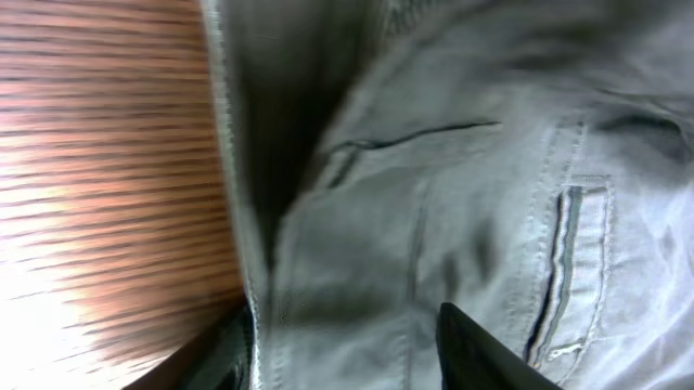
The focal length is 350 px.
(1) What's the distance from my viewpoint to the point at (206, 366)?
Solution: 6.5 cm
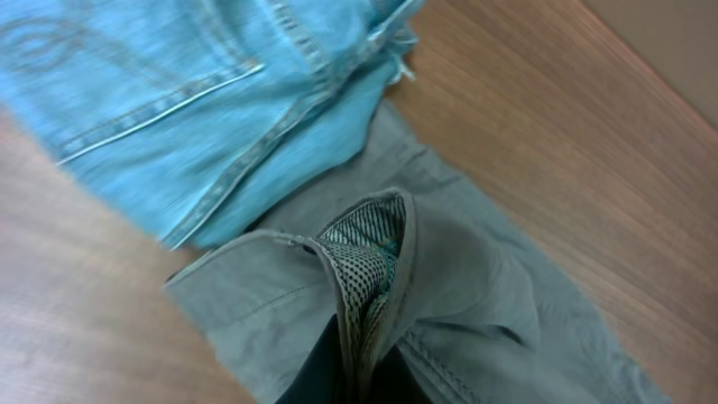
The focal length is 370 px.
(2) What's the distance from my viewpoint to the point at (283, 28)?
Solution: 21.4 cm
